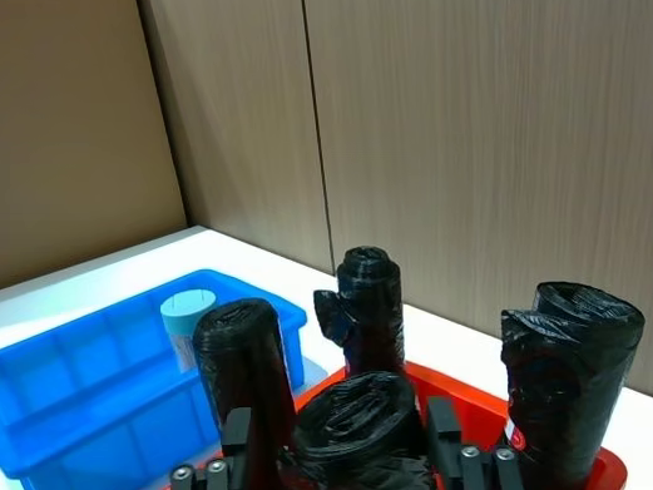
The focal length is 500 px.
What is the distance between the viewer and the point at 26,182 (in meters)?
0.763

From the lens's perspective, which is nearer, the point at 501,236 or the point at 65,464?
the point at 65,464

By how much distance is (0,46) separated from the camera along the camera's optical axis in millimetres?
705

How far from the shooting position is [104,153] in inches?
32.53

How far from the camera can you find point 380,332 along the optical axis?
0.290 m

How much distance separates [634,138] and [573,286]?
17.5cm

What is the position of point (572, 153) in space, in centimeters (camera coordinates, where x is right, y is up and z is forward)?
(18.9, 7.0, 38.0)

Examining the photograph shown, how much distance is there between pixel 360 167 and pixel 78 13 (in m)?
0.529

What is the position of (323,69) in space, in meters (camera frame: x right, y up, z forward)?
(-0.003, 0.196, 0.560)

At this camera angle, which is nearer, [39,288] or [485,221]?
[485,221]

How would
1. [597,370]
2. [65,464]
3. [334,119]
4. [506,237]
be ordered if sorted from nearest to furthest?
1. [597,370]
2. [65,464]
3. [506,237]
4. [334,119]

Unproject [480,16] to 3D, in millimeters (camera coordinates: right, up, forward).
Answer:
(124, 184, 403)

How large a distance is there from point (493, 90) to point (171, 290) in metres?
0.363

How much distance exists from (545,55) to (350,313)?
0.251 metres

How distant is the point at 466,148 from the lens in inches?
17.72

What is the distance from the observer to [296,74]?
0.596 m

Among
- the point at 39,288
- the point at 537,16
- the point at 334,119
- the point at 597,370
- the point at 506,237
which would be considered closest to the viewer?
the point at 597,370

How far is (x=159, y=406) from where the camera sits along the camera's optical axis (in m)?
0.345

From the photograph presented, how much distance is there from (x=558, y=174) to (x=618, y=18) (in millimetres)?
114

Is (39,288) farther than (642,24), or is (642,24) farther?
(39,288)

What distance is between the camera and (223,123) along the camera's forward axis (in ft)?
2.478

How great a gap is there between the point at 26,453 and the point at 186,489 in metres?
0.364

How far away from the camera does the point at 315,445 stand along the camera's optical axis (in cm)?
14.4
